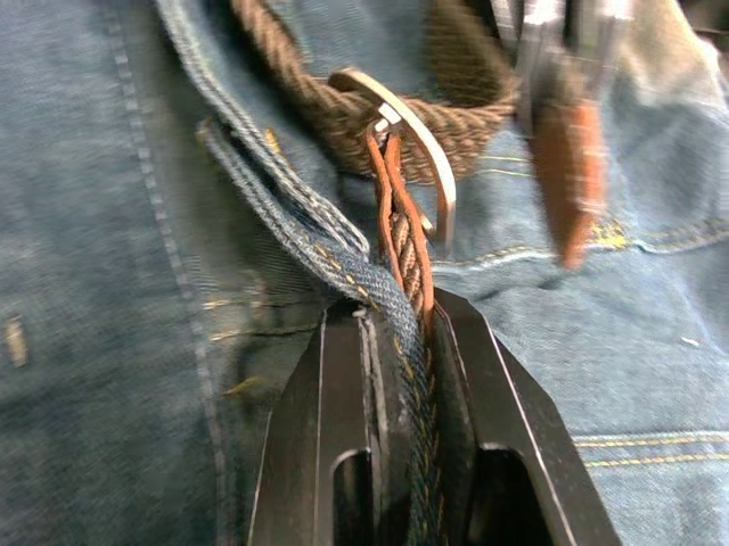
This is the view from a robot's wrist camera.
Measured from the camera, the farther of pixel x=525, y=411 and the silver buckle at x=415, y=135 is the silver buckle at x=415, y=135.
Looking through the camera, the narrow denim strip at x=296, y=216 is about 0.092 metres away.
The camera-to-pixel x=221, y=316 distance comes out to 0.101 metres.
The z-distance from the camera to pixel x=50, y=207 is 0.102 metres.
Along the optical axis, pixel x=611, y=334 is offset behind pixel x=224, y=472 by 0.051 metres.
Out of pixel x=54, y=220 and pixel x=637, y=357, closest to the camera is pixel x=54, y=220.
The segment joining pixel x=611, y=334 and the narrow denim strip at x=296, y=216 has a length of 0.108 metres.
